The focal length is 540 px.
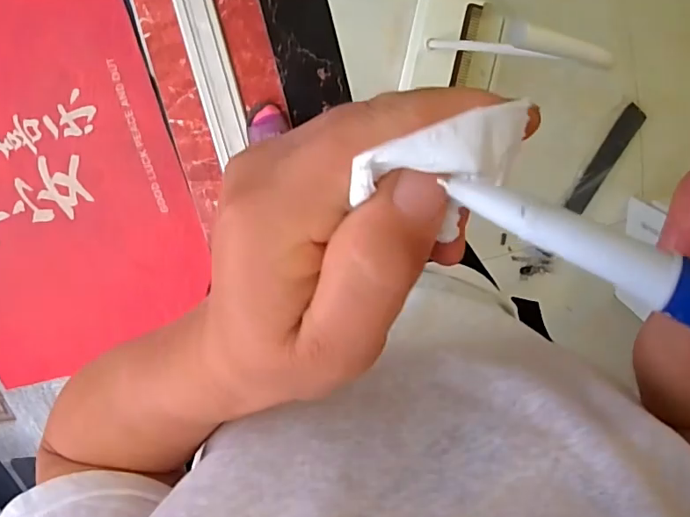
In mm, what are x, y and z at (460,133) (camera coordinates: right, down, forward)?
(24, -26, 109)

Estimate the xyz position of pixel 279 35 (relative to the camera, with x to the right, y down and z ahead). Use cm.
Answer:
(-13.5, -49.3, 111.5)

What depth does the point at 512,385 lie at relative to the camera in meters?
0.261

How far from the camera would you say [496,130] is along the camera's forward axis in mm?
112

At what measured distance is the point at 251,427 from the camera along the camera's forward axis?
248 mm

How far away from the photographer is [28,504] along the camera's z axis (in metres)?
0.230

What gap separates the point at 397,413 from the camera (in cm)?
25.5

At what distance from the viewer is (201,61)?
110.8cm

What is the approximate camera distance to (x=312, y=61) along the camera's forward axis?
1155 millimetres

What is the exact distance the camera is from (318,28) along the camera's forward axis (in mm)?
1119

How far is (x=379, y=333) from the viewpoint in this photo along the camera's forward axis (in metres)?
0.129
